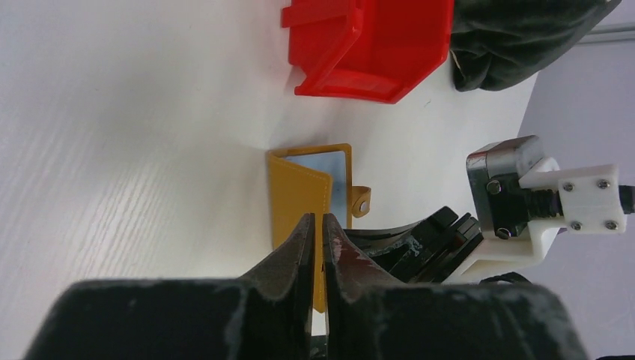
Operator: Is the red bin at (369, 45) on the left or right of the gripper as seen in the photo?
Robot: From what I can see, right.
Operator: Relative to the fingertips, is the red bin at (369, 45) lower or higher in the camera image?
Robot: In the camera image, the red bin at (369, 45) appears higher than the fingertips.
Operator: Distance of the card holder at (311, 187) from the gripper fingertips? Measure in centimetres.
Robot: It's 7.9 cm.
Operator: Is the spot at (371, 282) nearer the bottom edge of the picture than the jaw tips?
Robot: Yes.
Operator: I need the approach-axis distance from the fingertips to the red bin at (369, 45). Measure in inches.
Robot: Approx. 8.5 in.
